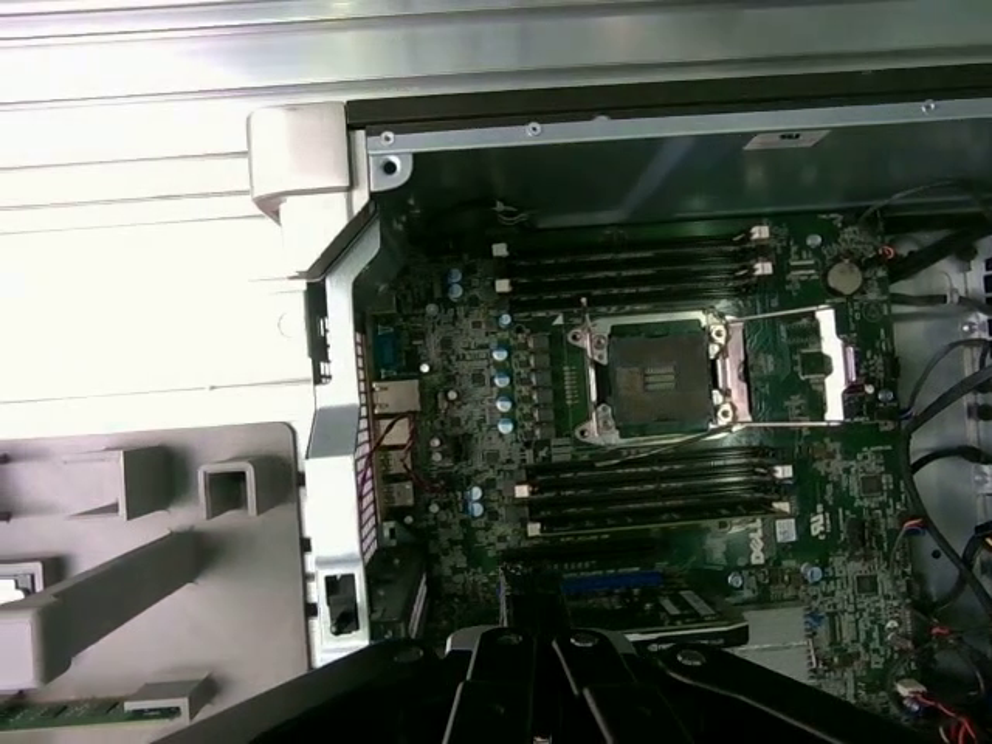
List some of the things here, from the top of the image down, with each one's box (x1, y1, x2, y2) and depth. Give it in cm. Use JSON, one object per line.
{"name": "black cable", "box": [857, 178, 992, 225], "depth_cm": 32.7}
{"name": "green motherboard", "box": [367, 215, 911, 710], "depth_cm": 35.6}
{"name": "black cable", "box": [888, 225, 992, 284], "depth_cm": 36.9}
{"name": "black cable", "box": [890, 293, 992, 316], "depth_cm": 37.1}
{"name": "CPU socket", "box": [566, 305, 854, 446], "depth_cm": 35.6}
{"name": "black cable", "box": [899, 367, 992, 617], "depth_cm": 30.6}
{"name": "black cable", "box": [911, 445, 992, 474], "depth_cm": 36.8}
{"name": "black cable", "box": [930, 535, 986, 614], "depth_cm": 34.3}

